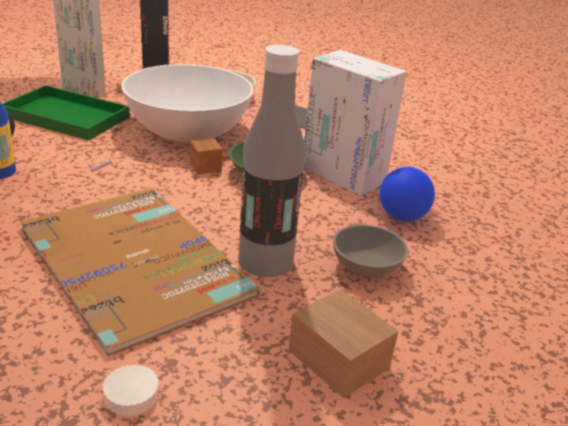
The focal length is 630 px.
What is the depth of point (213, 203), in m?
0.779
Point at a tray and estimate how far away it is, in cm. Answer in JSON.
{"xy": [67, 112], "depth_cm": 97.2}
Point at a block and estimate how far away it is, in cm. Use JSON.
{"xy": [342, 342], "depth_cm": 52.1}
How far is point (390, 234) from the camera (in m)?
0.700
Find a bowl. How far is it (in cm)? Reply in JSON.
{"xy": [369, 249], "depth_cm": 70.8}
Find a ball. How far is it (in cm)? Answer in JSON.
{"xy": [406, 193], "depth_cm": 73.5}
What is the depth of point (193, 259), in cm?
66.0
